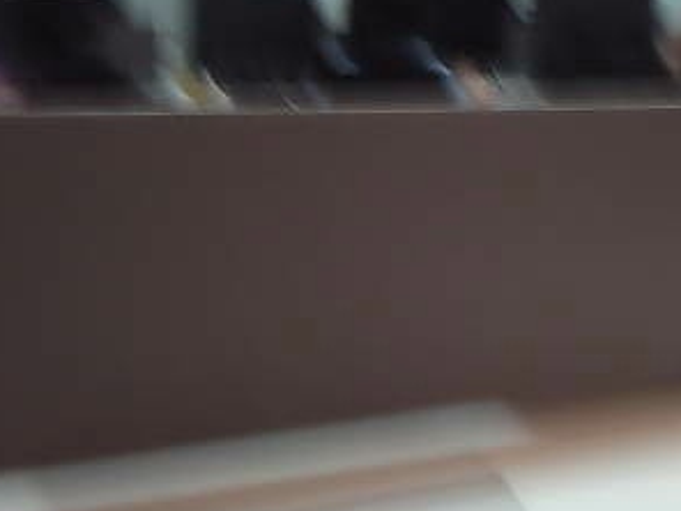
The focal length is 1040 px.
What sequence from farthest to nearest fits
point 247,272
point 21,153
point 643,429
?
point 643,429, point 247,272, point 21,153

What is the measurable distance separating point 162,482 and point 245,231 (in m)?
0.222

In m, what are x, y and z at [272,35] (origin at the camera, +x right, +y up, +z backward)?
(-0.165, 0.538, -2.566)

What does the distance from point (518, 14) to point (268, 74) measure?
2.161 ft

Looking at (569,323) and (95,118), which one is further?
(569,323)

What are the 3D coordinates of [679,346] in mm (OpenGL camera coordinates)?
(361, -97, -1092)

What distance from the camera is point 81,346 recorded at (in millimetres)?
871

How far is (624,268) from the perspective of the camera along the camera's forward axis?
103.0 centimetres

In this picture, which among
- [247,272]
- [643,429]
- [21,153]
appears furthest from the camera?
[643,429]

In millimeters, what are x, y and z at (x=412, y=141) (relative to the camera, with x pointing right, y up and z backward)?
(64, 100, -910)

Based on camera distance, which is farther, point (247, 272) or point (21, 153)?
point (247, 272)

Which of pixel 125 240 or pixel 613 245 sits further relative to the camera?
pixel 613 245

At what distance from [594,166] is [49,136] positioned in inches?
19.36

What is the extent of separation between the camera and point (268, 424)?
95.6 centimetres

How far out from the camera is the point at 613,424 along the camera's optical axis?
1.002 m

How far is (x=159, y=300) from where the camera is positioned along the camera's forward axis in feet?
2.890

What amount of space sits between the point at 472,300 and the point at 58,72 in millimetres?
1989

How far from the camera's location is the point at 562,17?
2.492m

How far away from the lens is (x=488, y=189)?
0.950 m

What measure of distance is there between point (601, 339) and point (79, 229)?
20.78 inches

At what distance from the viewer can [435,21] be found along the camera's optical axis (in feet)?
8.576

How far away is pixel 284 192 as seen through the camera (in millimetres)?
886

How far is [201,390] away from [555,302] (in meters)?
0.353
